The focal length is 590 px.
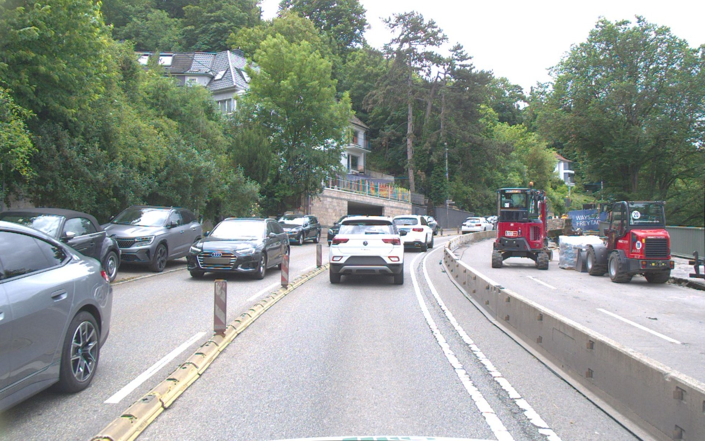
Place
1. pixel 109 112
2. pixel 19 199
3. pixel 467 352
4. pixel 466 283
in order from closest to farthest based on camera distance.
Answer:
pixel 467 352 → pixel 466 283 → pixel 19 199 → pixel 109 112

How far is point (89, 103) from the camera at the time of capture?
15250 millimetres

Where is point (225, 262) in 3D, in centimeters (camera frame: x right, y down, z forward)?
(-320, 104, 1430)

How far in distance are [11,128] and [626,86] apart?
1295 inches

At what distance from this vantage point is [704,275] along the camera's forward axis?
14491 mm

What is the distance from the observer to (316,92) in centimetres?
3794

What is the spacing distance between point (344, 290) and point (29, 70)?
30.7 ft

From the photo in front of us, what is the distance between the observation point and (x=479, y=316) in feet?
31.2

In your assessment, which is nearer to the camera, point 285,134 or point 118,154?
point 118,154

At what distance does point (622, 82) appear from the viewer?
4153cm

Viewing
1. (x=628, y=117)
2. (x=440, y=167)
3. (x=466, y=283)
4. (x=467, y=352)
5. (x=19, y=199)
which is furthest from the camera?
(x=440, y=167)

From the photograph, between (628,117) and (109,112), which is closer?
(109,112)

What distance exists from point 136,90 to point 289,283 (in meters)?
15.4

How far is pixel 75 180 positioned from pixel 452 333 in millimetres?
13173

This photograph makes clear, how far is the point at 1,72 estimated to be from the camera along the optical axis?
13.4 m

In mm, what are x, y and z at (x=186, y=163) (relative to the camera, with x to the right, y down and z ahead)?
(-6731, -1987, 23190)

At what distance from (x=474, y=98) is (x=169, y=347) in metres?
61.5

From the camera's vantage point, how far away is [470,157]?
69.2m

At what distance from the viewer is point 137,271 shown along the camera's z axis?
50.3 feet

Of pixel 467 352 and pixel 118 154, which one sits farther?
pixel 118 154

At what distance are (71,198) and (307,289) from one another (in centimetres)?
763

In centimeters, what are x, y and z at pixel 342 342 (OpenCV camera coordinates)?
(-21, 151, 750)

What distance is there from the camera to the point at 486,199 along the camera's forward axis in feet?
242
